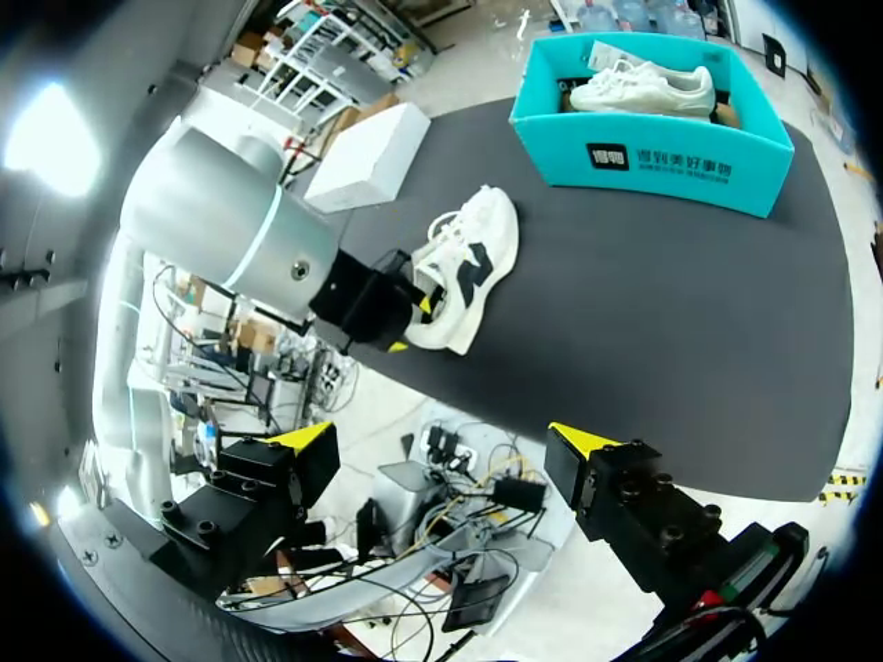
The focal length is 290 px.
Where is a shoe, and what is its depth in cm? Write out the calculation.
Position in the image: (471, 254)
Edge pixels: (420, 247), (493, 286)
Apparent size = sqrt((493 - 420)^2 + (286 - 247)^2) = 83 px
True size: about 12.7 cm
Distance from the camera = focal length * true size / apparent size = 290 * 12.7 / 83 = 44.4 cm
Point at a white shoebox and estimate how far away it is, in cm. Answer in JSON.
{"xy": [363, 168], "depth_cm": 63.3}
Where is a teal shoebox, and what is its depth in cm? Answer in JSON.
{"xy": [621, 159], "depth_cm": 29.9}
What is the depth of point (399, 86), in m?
2.763
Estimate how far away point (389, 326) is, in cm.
28.4
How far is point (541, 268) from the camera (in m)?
0.424
